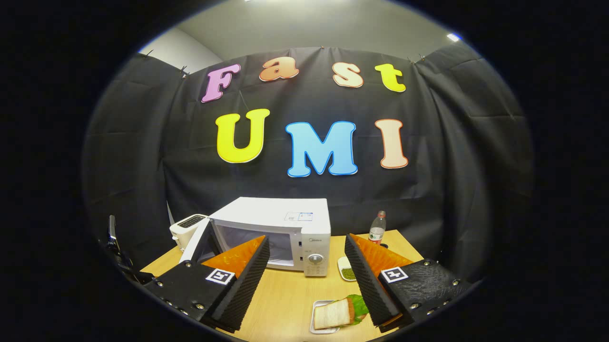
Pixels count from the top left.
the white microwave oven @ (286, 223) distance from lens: 16.2 in
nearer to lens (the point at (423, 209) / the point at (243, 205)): the point at (243, 205)
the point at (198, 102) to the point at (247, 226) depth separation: 10.4 in
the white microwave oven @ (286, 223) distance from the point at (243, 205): 9.2 in
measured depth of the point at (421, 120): 25.3 in
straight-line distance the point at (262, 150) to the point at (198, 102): 23.6 in
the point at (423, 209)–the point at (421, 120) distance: 23.2 in
